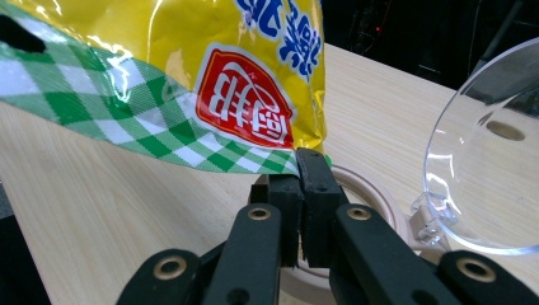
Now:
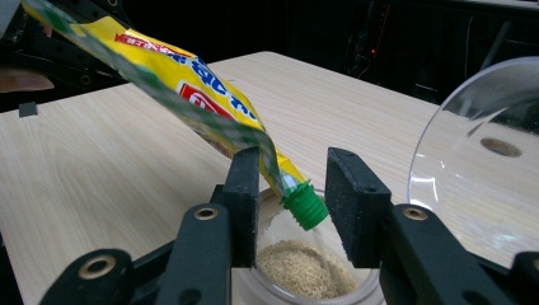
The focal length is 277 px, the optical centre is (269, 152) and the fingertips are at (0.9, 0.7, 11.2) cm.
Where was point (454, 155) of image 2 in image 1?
[468, 138]
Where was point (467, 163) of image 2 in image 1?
[478, 146]
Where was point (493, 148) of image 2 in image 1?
[498, 131]
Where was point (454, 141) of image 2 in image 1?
[468, 126]
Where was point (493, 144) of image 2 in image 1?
[499, 128]
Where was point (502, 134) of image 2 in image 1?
[511, 118]
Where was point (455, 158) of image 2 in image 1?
[469, 141]
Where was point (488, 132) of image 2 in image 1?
[500, 117]
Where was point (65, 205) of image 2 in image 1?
[71, 175]
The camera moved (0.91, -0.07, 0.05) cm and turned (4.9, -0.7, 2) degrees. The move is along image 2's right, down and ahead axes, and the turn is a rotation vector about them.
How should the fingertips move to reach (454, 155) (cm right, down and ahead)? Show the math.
Same point in image 1: (468, 138)
Lens distortion: small
Without the rotation = (468, 138) rotated by (-4.9, 0.7, -2) degrees = (473, 155)
Disparity in x = 473 - 454 = 19 px
Pixels from centre = 473 - 269 = 204 px
Depth = (focal length * move right - pixels from centre * move ahead) / disparity = (277 * 0.91 - 204 * 0.05) / 19 = (252.07 - 10.2) / 19 = 241.87 / 19 = 12.7 cm
Right of the camera = (x - centre x) * depth / focal length = (454 - 269) * 12.7 / 277 = 8.5 cm
Down from the camera = (y - centre y) * depth / focal length = (155 - 152) * 12.7 / 277 = 0.1 cm
Offset = (right, down, depth) - fingertips = (8.5, 0.1, 12.7) - (0.9, 0.7, 11.2) = (7.6, -0.6, 1.5) cm
Would the fingertips close on that exact spot? no
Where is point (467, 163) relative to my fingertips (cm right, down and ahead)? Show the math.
Same point in image 1: (478, 146)
Lens distortion: small, but the parallax is too slight for a reliable depth
Depth by eye: about 13.0 cm
Right of the camera = (x - centre x) * depth / focal length = (467 - 269) * 13.0 / 277 = 9.3 cm
Down from the camera = (y - centre y) * depth / focal length = (163 - 152) * 13.0 / 277 = 0.5 cm
Offset = (right, down, depth) - fingertips = (9.3, 0.5, 13.0) - (0.9, 0.7, 11.2) = (8.4, -0.2, 1.8) cm
Would the fingertips close on that exact spot? no
